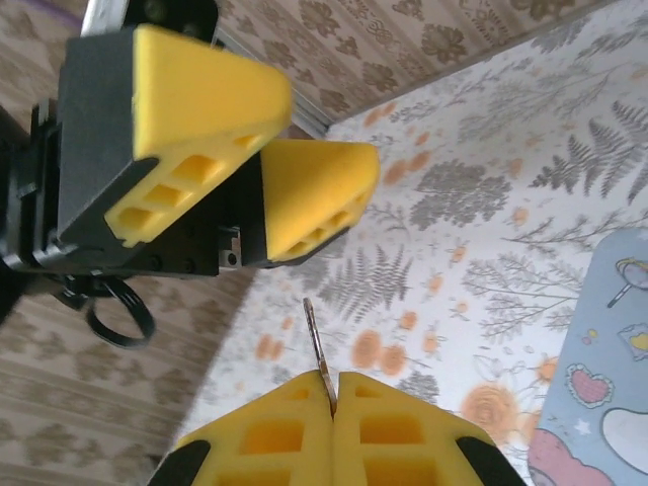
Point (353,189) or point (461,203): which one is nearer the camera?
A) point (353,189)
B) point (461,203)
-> A
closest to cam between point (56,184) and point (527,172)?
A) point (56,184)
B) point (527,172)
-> A
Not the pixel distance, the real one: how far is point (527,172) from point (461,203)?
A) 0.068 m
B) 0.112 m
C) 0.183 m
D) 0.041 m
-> A
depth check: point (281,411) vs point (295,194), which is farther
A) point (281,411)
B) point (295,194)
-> B
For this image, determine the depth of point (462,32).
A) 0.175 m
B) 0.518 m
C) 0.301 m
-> B
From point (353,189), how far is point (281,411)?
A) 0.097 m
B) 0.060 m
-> A
